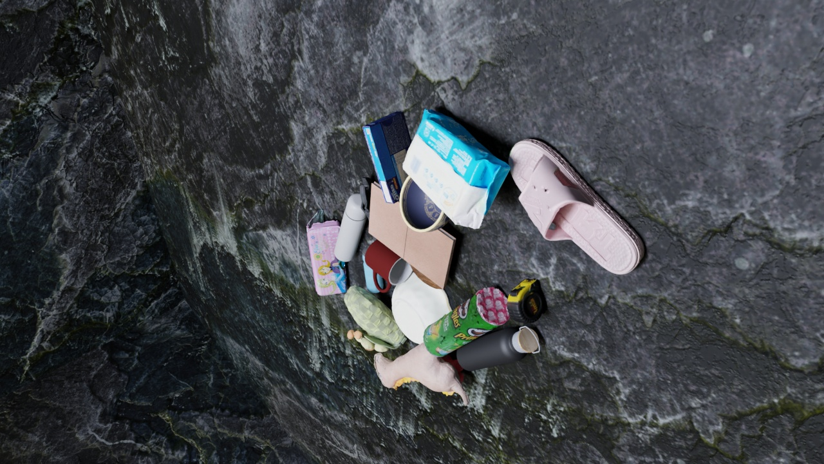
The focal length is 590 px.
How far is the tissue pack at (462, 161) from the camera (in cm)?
93.1
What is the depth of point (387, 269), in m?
1.244
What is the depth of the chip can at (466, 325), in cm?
113.3
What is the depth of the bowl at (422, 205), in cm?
105.0
